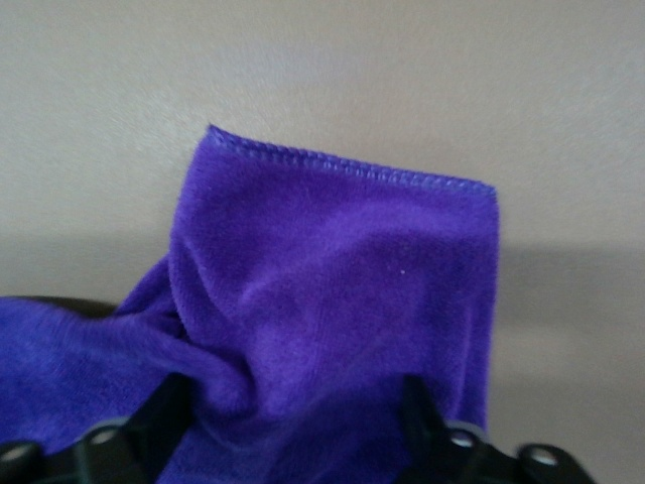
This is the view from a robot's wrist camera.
In the left-right direction, the cloth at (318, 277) is displaced from the claw by 0.3 inches to the right.
